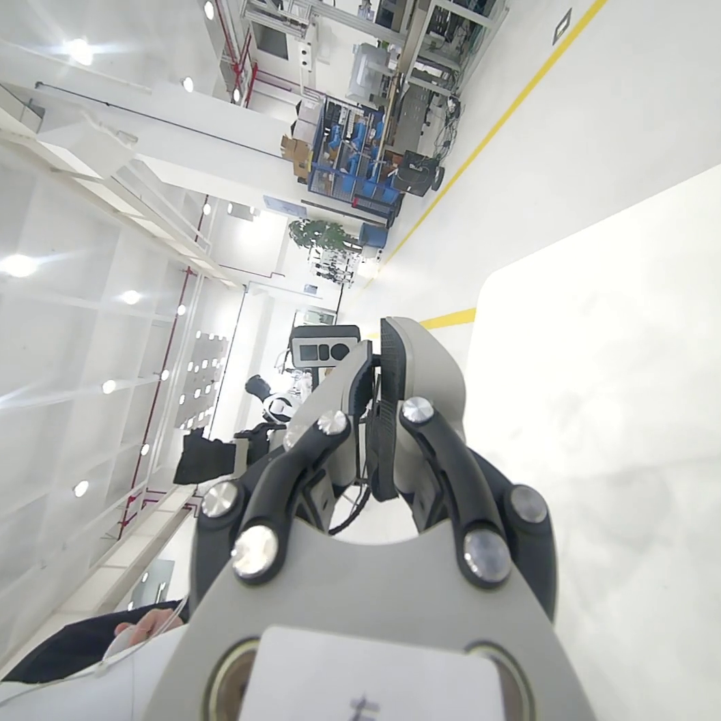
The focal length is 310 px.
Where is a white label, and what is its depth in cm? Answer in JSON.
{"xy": [304, 674], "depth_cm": 4.5}
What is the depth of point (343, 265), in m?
6.980
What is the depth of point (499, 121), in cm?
228.5
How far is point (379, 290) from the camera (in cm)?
538.4
